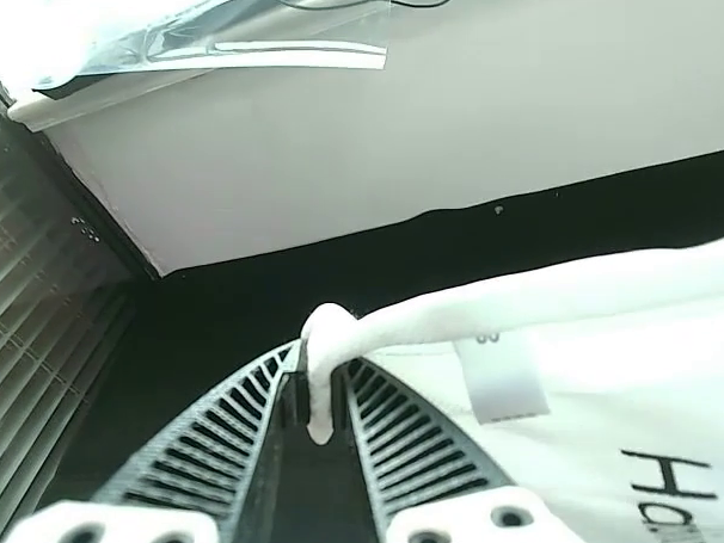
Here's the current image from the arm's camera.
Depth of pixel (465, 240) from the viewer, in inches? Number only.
26.9
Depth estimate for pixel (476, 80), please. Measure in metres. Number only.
0.617
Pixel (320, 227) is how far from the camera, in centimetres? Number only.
77.4
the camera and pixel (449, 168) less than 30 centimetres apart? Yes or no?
no
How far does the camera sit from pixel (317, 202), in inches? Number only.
29.5
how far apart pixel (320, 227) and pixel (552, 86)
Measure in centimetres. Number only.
35.0
